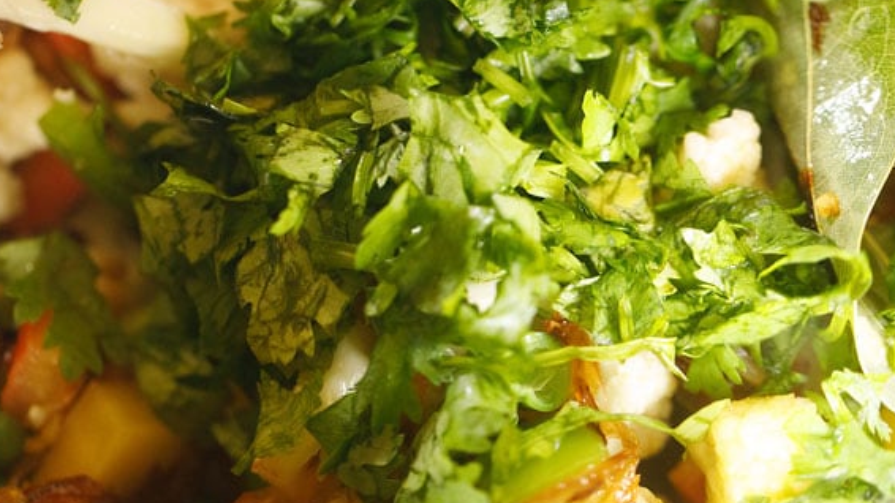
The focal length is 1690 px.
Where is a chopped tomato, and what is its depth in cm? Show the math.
Pixel: (35, 377)
Edge pixels: (35, 320), (35, 426)
Size in the image = 426 − 320 = 106 px
Physical size ≈ 1.2 cm
Depth = focal length × physical size ÷ size in the image = 1690 × 1.2 ÷ 106 = 19.1 cm
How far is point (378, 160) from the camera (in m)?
0.17
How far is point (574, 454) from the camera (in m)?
0.17
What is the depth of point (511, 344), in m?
0.16
